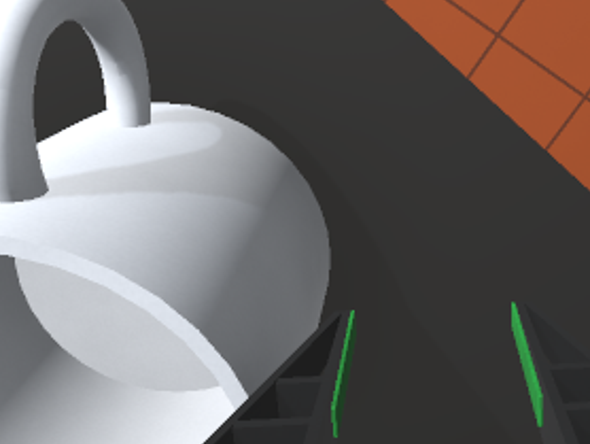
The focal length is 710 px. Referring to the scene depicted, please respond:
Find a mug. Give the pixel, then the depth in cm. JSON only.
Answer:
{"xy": [15, 370], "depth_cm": 21.3}

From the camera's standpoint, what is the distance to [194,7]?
0.632 feet

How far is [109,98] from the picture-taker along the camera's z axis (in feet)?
0.584

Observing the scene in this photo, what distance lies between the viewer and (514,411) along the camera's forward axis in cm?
22.3

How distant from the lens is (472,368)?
220mm

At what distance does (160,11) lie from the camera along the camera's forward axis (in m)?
0.195
